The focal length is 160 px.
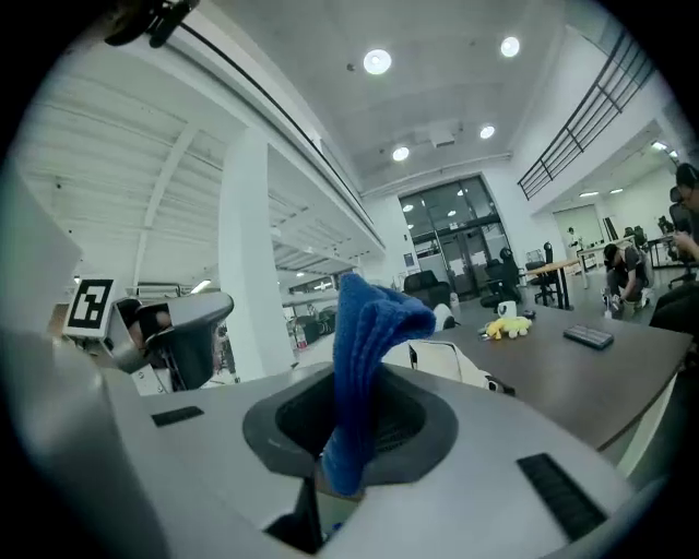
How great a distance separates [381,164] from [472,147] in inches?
133.13

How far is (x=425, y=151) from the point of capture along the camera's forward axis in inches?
174.67

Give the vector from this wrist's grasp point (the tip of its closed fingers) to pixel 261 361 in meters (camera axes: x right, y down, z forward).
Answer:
(-0.405, 0.309, 0.519)

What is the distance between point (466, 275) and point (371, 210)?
424.4 centimetres

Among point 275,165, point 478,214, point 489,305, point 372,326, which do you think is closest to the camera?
point 372,326

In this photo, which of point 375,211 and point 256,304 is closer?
point 256,304

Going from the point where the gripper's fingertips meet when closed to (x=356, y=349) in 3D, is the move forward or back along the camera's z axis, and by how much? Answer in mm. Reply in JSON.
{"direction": "back", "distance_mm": 24}

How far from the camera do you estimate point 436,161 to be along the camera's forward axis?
479.8cm

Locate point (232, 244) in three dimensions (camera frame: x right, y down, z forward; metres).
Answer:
(-0.619, -0.183, 0.707)

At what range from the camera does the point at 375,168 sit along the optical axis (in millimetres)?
5606

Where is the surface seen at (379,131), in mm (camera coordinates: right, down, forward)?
(775, -4630, 4038)

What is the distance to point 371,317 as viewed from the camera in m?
0.087

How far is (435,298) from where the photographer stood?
144.7 cm

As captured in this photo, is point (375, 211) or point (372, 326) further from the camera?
point (375, 211)

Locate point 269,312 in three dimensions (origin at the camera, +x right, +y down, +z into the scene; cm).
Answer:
(-42.3, 16.2, 75.2)

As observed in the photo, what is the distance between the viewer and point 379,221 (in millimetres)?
5981

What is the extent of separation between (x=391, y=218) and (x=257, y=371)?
611.1 centimetres

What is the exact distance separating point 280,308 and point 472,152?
7.394m

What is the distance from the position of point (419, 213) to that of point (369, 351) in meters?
6.580

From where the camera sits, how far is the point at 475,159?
13.795ft

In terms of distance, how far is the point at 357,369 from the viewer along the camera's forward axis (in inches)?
3.17

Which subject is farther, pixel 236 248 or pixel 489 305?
pixel 489 305

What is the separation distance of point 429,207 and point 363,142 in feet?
10.745

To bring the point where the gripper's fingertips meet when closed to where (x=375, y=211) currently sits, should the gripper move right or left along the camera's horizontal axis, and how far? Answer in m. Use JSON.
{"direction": "right", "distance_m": 0.804}

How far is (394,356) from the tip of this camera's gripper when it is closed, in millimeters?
347

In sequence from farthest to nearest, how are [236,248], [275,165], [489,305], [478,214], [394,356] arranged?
[478,214]
[489,305]
[275,165]
[236,248]
[394,356]

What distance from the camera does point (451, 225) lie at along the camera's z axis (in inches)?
204.45
